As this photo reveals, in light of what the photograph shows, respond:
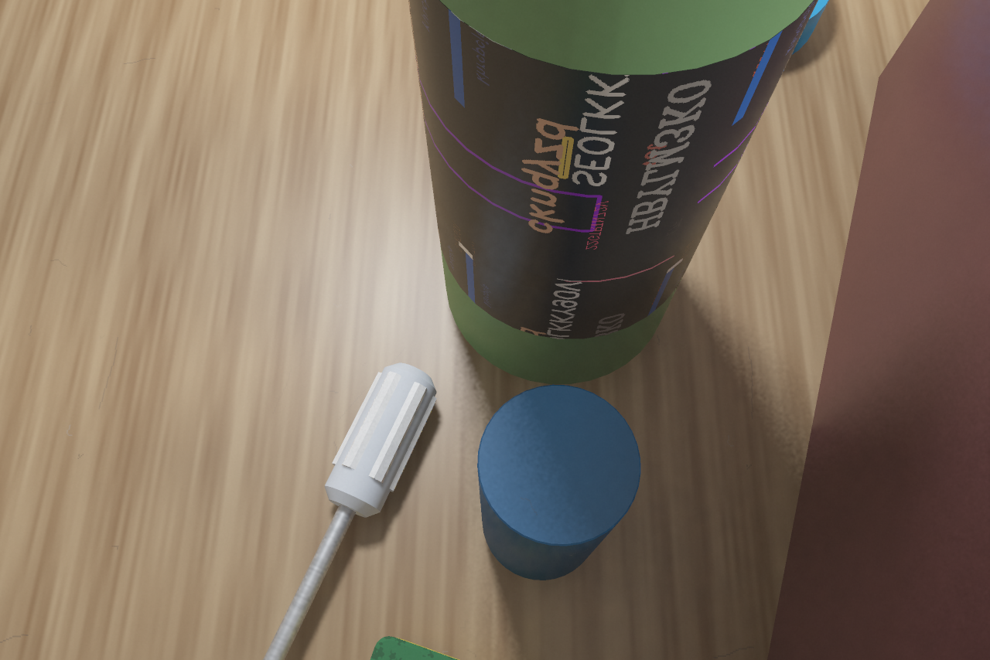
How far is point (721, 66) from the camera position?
0.127m

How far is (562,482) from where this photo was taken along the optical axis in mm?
174

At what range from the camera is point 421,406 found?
9.67 inches

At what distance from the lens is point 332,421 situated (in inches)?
10.18

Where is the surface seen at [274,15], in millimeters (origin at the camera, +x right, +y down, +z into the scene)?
(-88, -126, 322)

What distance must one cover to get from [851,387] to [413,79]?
191mm

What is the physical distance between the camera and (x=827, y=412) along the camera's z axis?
0.247 metres

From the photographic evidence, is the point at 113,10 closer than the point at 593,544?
No

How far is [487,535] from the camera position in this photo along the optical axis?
0.223m

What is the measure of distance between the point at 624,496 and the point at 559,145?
0.076 m

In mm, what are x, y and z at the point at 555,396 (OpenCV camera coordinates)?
(14, 15, 181)

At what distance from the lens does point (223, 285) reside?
277 millimetres

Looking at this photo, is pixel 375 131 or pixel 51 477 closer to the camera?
pixel 51 477

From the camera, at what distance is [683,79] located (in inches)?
5.00

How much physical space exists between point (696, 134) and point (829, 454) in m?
0.129

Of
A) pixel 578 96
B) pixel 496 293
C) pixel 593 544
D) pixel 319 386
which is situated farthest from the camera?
pixel 319 386
